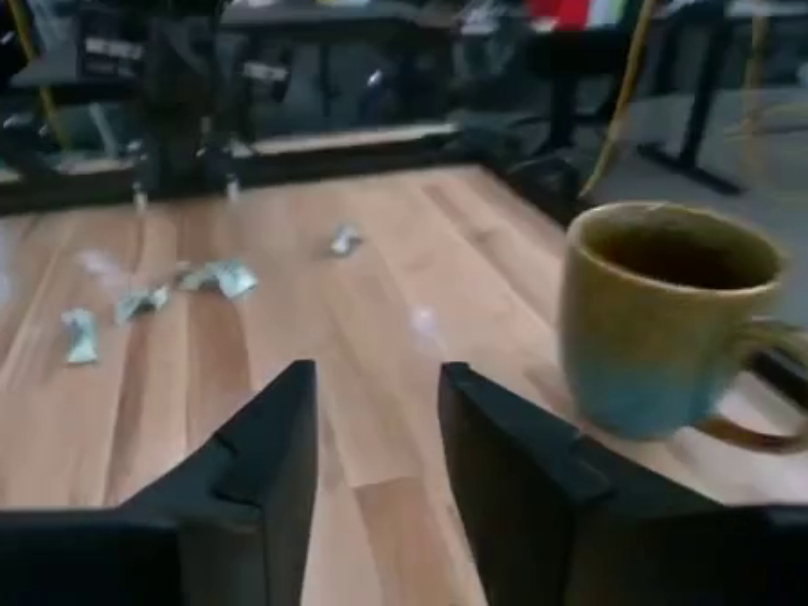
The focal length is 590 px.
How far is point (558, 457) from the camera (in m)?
0.069
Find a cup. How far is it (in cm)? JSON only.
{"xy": [637, 346], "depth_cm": 28.4}
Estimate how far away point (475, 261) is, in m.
0.522
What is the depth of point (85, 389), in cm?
39.3
